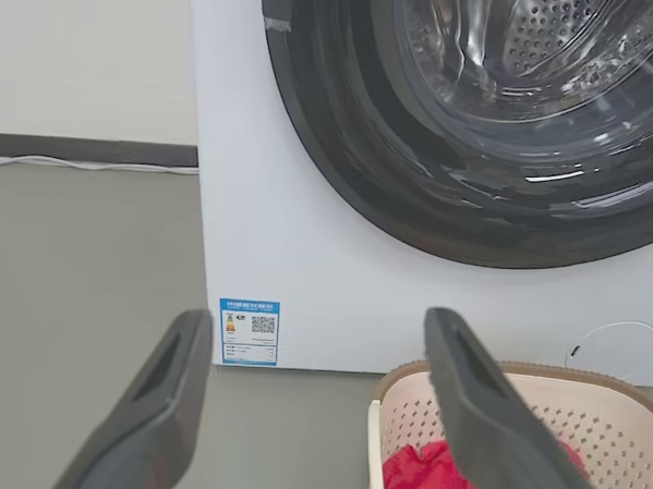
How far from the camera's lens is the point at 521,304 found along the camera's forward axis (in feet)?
2.081

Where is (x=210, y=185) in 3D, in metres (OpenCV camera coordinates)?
(-0.117, -0.058, 0.549)

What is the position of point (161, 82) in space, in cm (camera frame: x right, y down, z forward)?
(-34.1, -33.3, 113.7)

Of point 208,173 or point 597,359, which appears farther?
point 597,359

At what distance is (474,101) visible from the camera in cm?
52.9

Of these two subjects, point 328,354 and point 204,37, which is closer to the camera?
point 204,37

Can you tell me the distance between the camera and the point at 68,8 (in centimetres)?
105.2

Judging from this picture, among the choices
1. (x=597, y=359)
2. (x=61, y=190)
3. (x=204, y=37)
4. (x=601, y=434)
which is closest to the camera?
(x=204, y=37)

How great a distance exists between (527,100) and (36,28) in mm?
974

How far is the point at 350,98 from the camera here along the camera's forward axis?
474 millimetres

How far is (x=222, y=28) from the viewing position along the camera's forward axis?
459 millimetres

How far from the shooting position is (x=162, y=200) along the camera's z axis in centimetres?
112.0

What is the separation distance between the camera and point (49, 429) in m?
0.650

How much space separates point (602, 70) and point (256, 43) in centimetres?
32.7

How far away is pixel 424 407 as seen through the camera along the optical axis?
58.9 centimetres

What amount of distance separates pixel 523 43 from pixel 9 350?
76.1cm

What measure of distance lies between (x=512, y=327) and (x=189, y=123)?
2.742ft

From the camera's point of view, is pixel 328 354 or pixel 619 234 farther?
pixel 328 354

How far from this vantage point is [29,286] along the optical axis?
870mm

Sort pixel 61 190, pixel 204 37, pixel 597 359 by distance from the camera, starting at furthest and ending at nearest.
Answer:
pixel 61 190, pixel 597 359, pixel 204 37

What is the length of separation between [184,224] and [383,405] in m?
0.646

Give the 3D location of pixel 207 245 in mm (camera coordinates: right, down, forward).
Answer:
(-131, 3, 590)

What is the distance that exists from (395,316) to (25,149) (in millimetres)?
997
